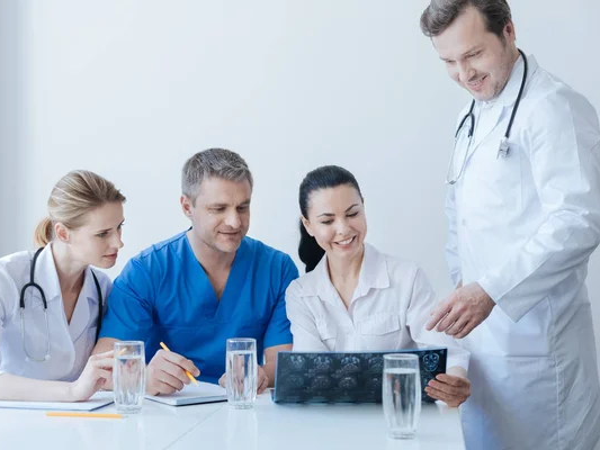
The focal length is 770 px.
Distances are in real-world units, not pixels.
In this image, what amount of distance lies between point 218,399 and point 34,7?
1819 mm

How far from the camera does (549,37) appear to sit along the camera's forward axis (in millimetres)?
2473

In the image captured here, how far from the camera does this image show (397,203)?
2.57 meters

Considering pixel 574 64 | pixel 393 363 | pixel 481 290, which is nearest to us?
pixel 393 363

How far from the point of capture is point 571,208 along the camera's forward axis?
1.62 metres

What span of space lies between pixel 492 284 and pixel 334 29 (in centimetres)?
130

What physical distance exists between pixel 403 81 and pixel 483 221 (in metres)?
0.89

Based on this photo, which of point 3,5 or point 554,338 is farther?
point 3,5

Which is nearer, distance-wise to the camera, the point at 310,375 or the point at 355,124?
the point at 310,375

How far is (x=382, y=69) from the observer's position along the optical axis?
2.59m

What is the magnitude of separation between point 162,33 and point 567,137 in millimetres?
1587

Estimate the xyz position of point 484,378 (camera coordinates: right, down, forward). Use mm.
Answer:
(437, 364, 1833)

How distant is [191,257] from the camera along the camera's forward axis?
2153 mm

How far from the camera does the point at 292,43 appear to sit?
2.65 meters

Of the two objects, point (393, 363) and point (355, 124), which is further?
point (355, 124)

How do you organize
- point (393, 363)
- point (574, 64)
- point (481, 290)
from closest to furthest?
point (393, 363) < point (481, 290) < point (574, 64)

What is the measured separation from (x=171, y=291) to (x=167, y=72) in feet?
3.16

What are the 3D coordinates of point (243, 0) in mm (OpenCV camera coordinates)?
(-196, -781, 2679)

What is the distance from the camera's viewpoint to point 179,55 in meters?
2.73

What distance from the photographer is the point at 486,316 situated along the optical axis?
165cm

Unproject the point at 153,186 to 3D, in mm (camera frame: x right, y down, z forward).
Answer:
(-520, -138, 2732)

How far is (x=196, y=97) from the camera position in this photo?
2.71 metres

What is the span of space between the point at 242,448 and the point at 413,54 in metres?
1.68
